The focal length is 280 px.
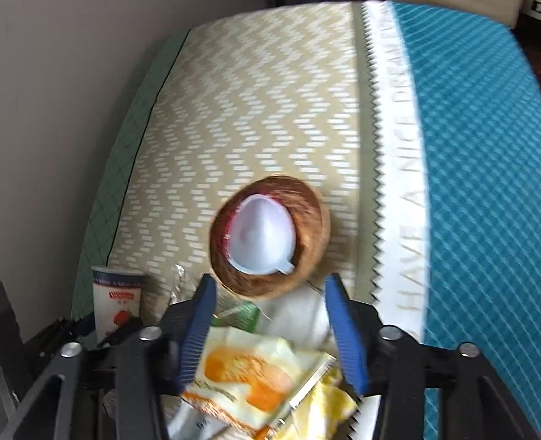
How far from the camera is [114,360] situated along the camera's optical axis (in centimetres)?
6.6

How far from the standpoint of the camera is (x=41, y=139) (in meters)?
0.294

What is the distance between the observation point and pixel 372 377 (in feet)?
0.207

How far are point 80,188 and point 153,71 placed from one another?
0.233 m

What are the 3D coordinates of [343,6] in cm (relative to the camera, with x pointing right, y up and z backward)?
(10.7, 30.9, -30.5)

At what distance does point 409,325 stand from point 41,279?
488 millimetres

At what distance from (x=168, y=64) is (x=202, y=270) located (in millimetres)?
343

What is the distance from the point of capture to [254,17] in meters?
0.350

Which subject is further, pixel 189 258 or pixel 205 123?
pixel 205 123

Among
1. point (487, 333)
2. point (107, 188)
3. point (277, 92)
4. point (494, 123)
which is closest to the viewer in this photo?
point (487, 333)

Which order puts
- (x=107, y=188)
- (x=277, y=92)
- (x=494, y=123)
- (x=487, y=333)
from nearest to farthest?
(x=487, y=333), (x=494, y=123), (x=277, y=92), (x=107, y=188)

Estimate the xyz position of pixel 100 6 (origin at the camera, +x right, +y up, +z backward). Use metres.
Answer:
(-0.298, 0.369, -0.306)

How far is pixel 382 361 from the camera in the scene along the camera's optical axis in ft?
0.226

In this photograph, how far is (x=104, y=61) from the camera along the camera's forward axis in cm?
36.0

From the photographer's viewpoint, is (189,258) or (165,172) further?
(165,172)

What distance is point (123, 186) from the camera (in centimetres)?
33.0

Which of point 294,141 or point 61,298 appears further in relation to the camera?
point 61,298

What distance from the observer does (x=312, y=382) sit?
0.587 ft

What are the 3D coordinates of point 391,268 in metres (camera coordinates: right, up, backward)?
(0.098, -0.040, -0.207)

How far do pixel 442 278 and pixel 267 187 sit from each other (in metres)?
0.168

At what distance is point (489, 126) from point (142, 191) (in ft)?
1.320

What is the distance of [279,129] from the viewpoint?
10.91 inches

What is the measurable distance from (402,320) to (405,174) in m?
0.125
